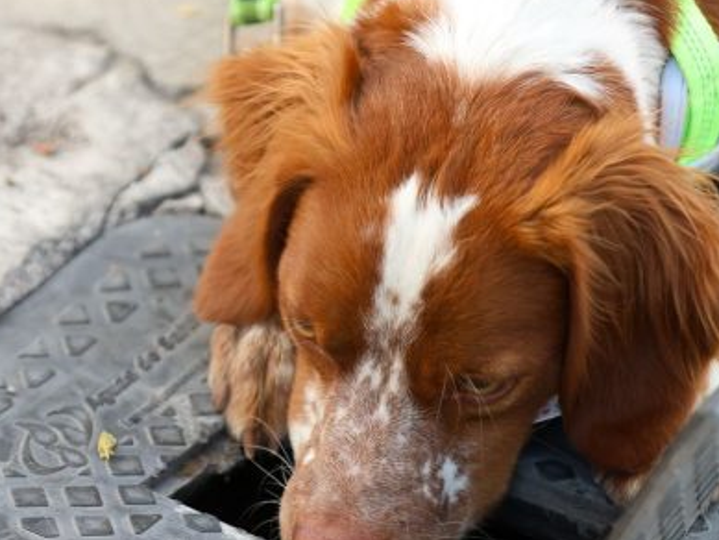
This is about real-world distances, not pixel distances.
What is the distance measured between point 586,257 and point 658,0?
530mm

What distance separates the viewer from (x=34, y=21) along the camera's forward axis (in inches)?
149

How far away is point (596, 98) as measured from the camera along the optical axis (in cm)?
247

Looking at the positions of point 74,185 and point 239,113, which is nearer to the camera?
point 239,113

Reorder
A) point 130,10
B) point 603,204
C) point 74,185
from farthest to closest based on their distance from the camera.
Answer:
point 130,10, point 74,185, point 603,204

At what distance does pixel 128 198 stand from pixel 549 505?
106 cm

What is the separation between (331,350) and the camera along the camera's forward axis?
2.38m

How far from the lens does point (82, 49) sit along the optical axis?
3696 millimetres

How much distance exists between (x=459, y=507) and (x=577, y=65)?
0.64 metres

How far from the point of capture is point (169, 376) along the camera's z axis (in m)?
2.87

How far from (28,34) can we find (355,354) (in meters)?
1.64

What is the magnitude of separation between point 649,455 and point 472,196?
51cm

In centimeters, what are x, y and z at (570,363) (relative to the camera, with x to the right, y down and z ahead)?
(29, 13, 242)

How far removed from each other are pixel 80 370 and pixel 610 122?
98 cm

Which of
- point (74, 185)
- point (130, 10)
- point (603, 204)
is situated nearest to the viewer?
point (603, 204)

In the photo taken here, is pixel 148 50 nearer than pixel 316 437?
No

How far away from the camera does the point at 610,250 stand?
239 centimetres

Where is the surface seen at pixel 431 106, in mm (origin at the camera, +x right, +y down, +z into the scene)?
(96, -217, 2361)

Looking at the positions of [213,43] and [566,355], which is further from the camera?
[213,43]

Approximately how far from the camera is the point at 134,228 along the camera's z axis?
3187 mm

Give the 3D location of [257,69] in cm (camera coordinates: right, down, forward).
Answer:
(-16, -31, 273)

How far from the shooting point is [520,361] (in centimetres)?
236

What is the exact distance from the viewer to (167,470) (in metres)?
2.67
